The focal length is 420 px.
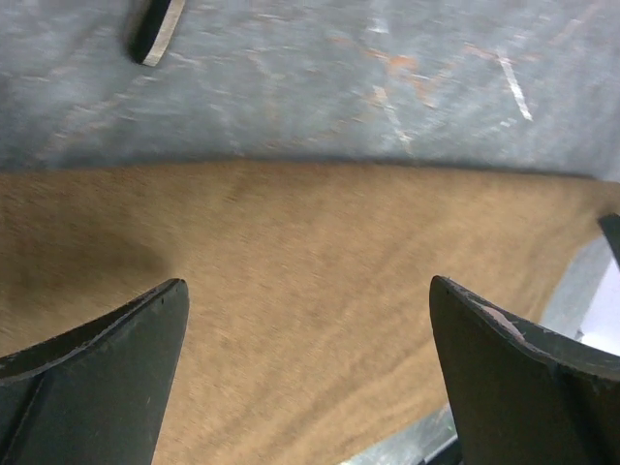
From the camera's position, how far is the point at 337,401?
28.1cm

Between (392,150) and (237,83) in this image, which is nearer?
(237,83)

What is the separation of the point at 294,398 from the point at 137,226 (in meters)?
0.153

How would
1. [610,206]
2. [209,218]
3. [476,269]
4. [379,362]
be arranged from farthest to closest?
[610,206], [476,269], [379,362], [209,218]

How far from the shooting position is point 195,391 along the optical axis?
19.8 centimetres

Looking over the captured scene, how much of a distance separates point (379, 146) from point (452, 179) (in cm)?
6.8

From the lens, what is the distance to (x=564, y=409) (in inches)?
2.71

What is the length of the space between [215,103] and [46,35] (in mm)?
51

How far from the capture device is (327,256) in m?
0.205

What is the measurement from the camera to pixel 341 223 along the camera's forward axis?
19.8 centimetres

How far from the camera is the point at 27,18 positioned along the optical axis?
10.6cm

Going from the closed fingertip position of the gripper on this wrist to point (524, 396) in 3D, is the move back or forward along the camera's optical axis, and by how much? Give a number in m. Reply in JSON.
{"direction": "back", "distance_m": 0.067}

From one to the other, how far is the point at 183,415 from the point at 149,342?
10.8 cm

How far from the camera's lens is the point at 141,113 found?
13.2 centimetres

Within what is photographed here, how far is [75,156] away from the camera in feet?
0.412

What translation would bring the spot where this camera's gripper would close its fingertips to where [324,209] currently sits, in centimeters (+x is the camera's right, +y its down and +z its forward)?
(0.8, -2.9, 3.8)

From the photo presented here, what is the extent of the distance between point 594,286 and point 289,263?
0.551 meters

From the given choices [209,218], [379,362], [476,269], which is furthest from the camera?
[476,269]

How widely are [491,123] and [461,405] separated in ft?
0.611

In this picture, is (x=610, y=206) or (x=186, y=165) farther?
(x=610, y=206)

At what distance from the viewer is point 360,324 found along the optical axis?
25.6cm

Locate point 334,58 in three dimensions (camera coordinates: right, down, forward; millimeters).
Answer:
(10, -68, 164)

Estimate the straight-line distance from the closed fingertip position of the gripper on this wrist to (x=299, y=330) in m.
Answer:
0.082

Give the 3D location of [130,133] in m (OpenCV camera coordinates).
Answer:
(-0.057, -0.031, 0.132)

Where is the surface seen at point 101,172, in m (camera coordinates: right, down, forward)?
(-0.066, -0.019, 0.132)

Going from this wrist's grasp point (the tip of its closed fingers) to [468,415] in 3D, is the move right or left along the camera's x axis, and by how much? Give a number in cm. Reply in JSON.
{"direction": "right", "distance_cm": 4.4}

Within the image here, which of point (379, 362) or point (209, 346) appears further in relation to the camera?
point (379, 362)
